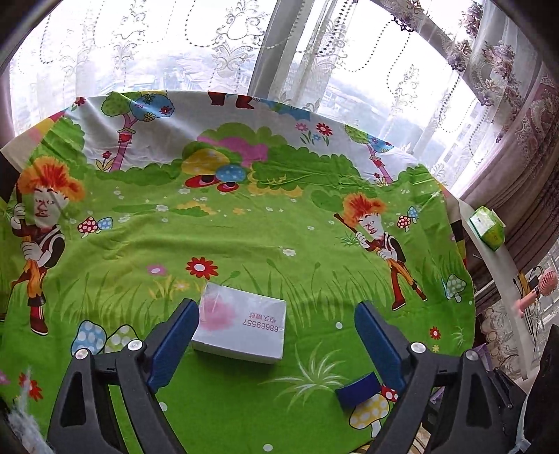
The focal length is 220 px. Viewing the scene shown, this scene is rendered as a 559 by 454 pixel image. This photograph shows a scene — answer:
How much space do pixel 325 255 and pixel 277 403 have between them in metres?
0.225

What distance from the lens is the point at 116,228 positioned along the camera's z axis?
248 mm

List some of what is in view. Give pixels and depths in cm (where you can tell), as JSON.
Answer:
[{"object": "green cartoon tablecloth", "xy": [245, 227], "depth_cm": 32.4}, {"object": "white box", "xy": [241, 327], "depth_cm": 19.1}, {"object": "small dark blue box", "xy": [356, 389], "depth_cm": 18.3}, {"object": "green tissue box", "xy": [487, 227]}]

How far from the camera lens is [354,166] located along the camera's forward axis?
47.3 cm

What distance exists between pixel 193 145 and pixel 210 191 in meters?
0.103

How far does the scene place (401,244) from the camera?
0.404 meters

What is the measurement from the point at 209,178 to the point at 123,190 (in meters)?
0.157

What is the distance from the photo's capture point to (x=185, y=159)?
35.4cm

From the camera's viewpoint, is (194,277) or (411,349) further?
(194,277)

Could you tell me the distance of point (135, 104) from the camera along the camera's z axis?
0.969 feet

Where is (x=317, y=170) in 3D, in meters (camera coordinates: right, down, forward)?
(0.090, -0.154, 0.441)

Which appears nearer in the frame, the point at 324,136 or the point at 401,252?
the point at 401,252

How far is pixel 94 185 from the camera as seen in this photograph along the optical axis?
0.254 meters

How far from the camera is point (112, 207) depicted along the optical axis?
267mm

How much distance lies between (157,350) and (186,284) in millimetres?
181

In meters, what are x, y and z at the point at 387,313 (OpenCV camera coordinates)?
(0.175, 0.112, 0.290)

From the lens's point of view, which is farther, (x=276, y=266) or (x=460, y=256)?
(x=460, y=256)

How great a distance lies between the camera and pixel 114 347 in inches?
6.22
